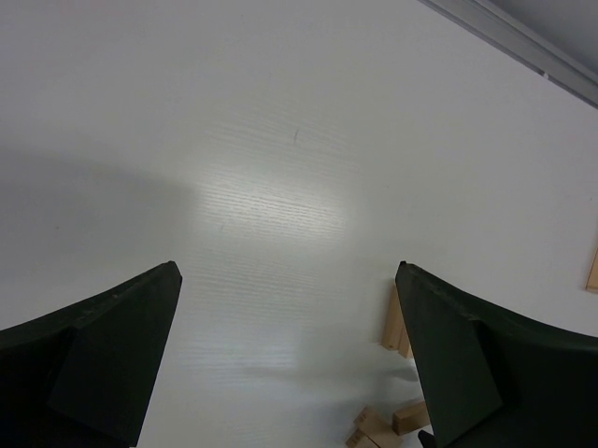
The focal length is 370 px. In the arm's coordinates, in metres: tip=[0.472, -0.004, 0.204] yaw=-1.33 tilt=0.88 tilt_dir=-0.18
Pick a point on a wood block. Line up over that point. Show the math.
Wood block: pixel (409, 419)
Spot straight below the gripper: (197, 227)
Error right in the picture ≈ 0.254 m
Error up in the picture ≈ -0.258 m
Picture right, in the arm's axes = (cos(yaw), sin(yaw)) = (cos(-1.33), sin(-1.33)) = (0.238, -0.971)
Picture up, in the arm's axes = (-sin(yaw), cos(yaw)) = (0.971, 0.238)
Move = error right × picture right + error up × picture up = 0.254 × (0.238, -0.971) + (-0.258) × (0.971, 0.238) = (-0.190, -0.308) m
Goal = tip + move = (0.472, -0.004) + (-0.190, -0.308) = (0.282, -0.312) m
Distance to move = √((-0.190)² + (-0.308)²) = 0.362 m
Already lined up (within 0.02 m)? 0.362 ≥ 0.02, so no
